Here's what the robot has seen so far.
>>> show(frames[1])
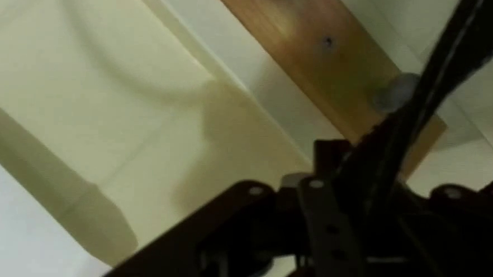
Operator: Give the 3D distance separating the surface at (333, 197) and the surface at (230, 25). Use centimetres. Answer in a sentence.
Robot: The 3D distance between the surface at (333, 197) and the surface at (230, 25) comes to 11.2 centimeters.
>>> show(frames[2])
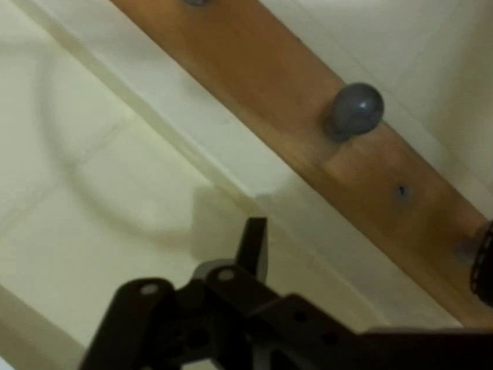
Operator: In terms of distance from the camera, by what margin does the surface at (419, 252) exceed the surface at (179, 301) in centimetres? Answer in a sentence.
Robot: From the viewpoint, the surface at (419, 252) is farther than the surface at (179, 301) by approximately 6.4 centimeters.
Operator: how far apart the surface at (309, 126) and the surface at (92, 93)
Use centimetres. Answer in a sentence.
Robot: Between the surface at (309, 126) and the surface at (92, 93), the distance is 9.9 centimeters.
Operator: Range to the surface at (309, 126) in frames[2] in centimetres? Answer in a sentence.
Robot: The surface at (309, 126) in frames[2] is at a depth of 18.1 centimeters.
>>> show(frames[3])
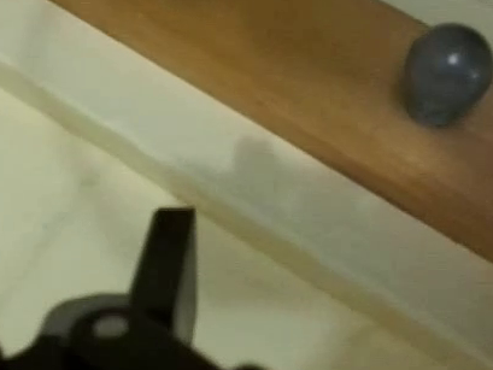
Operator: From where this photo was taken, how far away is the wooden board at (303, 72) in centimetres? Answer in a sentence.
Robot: From the lens, the wooden board at (303, 72) is about 22.4 centimeters away.
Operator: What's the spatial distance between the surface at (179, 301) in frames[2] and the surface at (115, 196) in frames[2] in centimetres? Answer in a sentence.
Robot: The surface at (179, 301) in frames[2] and the surface at (115, 196) in frames[2] sit about 9.4 centimeters from each other.
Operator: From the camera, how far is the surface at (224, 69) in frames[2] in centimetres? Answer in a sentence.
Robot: From the lens, the surface at (224, 69) in frames[2] is about 18.2 centimeters away.
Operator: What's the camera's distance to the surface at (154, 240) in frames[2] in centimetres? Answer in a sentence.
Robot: From where the picture was taken, the surface at (154, 240) in frames[2] is about 19.3 centimeters away.
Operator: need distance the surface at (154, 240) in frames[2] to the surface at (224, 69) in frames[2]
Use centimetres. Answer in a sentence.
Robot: A string stretched from the surface at (154, 240) in frames[2] to the surface at (224, 69) in frames[2] would measure 8.0 centimeters.
